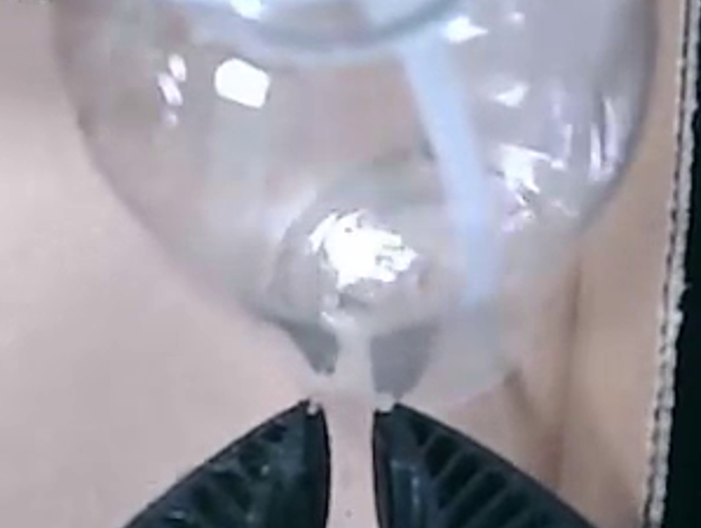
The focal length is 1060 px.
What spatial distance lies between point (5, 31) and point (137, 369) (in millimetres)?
59

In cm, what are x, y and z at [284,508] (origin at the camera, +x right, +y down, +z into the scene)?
(-0.7, 2.6, 11.2)

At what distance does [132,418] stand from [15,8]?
0.07 m

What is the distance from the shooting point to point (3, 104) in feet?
0.56

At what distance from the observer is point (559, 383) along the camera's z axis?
15.4 cm

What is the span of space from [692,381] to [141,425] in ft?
0.26

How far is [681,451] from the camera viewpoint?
14.5 centimetres

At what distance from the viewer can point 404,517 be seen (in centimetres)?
11.8

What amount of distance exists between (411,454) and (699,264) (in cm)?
5.7

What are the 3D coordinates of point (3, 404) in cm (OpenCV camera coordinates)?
(-5.1, 2.1, 16.2)

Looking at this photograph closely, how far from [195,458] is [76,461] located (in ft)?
0.06

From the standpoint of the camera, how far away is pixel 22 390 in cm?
16.2

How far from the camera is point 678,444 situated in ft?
0.48

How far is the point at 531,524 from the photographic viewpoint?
0.11m

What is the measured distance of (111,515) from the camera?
0.510ft

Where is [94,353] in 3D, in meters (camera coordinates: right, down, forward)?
(-0.038, 0.013, 0.162)

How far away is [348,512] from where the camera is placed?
0.496 feet
